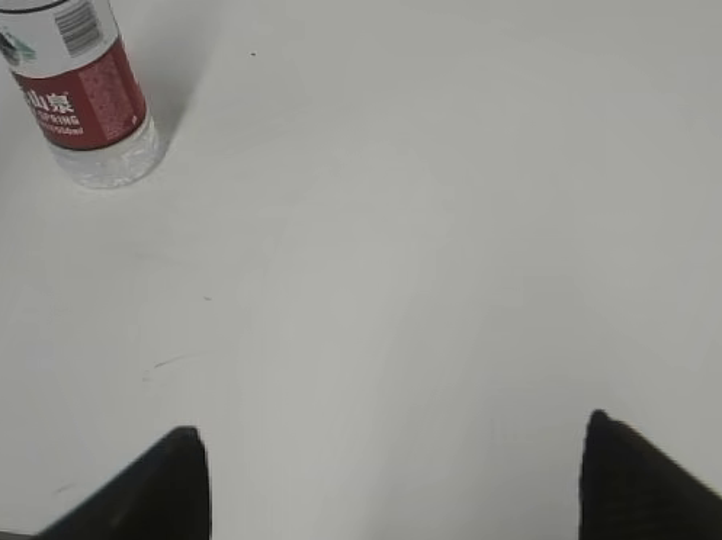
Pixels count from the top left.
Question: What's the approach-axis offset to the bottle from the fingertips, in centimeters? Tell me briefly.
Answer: About 28.9 centimetres along the axis.

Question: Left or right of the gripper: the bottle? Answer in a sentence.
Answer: I'm going with left.

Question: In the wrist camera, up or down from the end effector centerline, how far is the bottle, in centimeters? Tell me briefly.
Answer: About 5.0 centimetres up.

